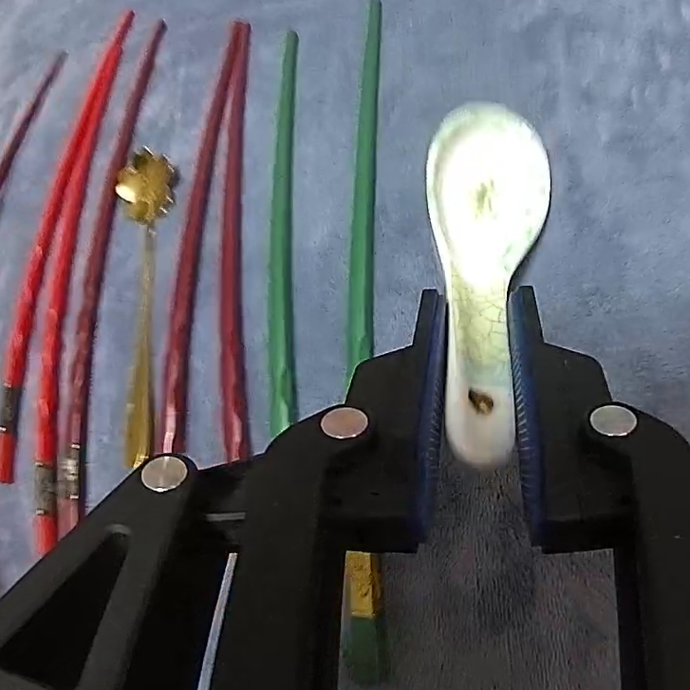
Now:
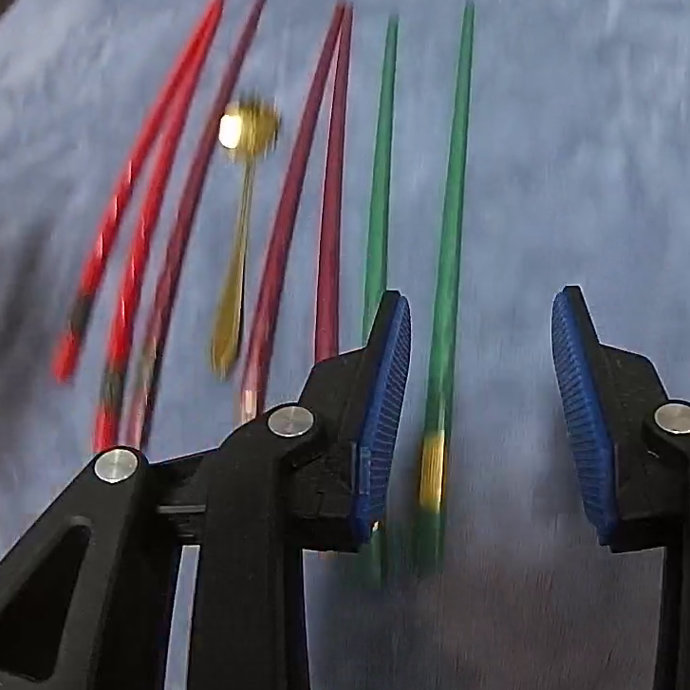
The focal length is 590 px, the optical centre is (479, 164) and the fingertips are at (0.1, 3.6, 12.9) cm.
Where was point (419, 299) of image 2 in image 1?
[330, 378]
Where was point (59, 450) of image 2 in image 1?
[12, 550]
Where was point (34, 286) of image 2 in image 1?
out of view
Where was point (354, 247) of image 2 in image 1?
[257, 319]
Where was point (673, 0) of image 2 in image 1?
out of view
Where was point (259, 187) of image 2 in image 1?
[160, 255]
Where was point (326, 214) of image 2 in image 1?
[226, 282]
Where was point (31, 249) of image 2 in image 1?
out of view
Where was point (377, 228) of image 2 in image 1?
[279, 294]
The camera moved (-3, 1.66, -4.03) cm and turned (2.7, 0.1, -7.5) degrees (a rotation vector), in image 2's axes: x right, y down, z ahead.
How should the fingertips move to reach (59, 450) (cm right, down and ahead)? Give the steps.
Match in image 1: (12, 550)
Lens distortion: too large to triangulate
Depth by eye ≈ 16.1 cm
Right of the camera ≈ -15.9 cm
Down from the camera ≈ 10.8 cm
From the fingertips = (right, down, depth) − fingertips = (-15.9, 10.8, 16.1) − (0.1, 3.6, 12.9) = (-16.0, 7.2, 3.2) cm
Would the fingertips close on that exact spot? no
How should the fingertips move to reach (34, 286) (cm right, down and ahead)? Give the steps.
Match in image 1: out of view, so can't triangulate
Depth by eye ≈ 20.5 cm
Right of the camera ≈ -20.0 cm
Down from the camera ≈ 5.5 cm
From the fingertips = (right, down, depth) − fingertips = (-20.0, 5.5, 20.5) − (0.1, 3.6, 12.9) = (-20.1, 1.9, 7.6) cm
Would the fingertips close on that exact spot? no
